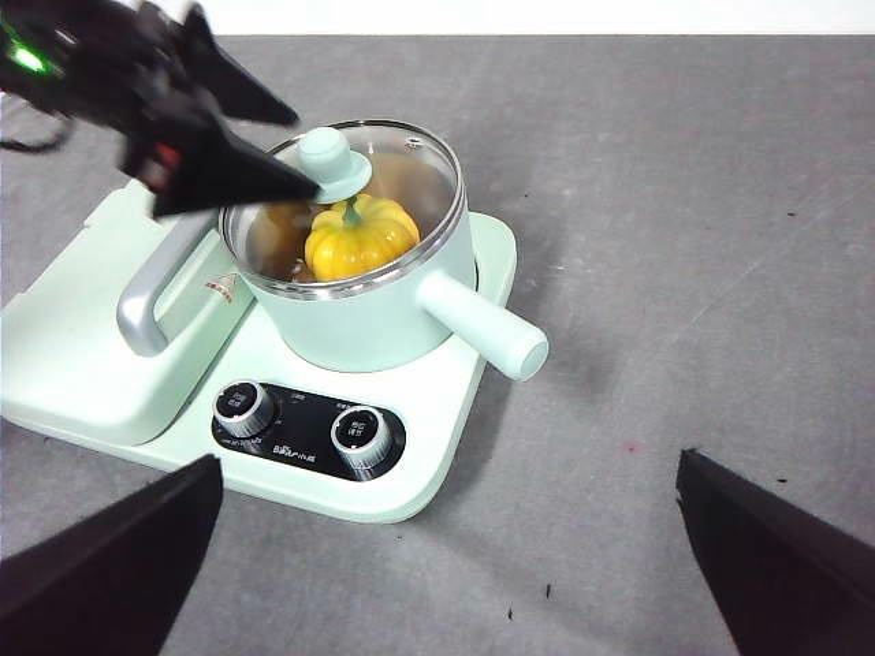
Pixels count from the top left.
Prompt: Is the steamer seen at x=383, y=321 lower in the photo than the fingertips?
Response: no

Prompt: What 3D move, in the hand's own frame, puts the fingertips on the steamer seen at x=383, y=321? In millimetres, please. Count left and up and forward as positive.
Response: +40, -62, +250

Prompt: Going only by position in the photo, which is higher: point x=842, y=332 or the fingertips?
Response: point x=842, y=332

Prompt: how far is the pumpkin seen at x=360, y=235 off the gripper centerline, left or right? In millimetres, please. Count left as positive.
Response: +61

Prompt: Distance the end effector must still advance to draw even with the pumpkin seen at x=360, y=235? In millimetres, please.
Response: 313

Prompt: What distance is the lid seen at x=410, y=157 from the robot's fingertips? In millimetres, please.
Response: 336

